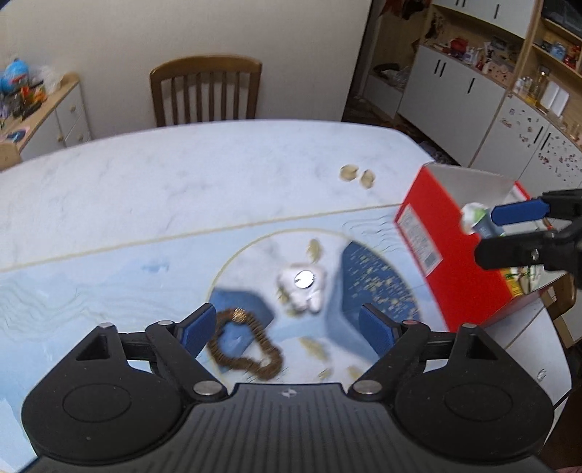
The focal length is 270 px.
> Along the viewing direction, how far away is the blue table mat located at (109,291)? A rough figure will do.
0.26m.
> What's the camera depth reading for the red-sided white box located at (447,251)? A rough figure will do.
0.29m.
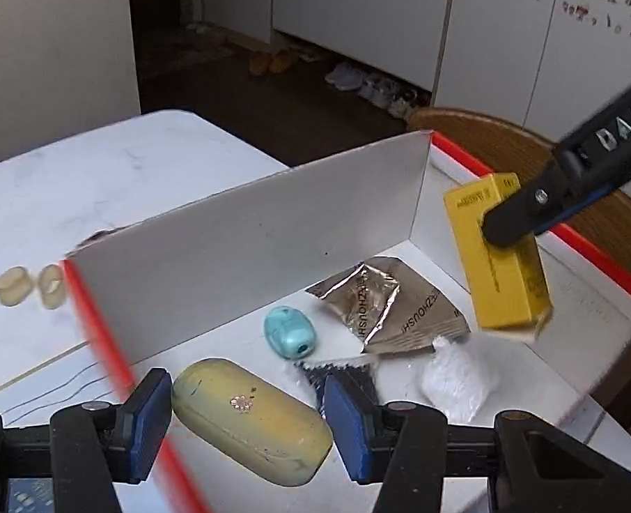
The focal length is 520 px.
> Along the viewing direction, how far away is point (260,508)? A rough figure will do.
0.27m.
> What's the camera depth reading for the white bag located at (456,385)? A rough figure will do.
0.32m.
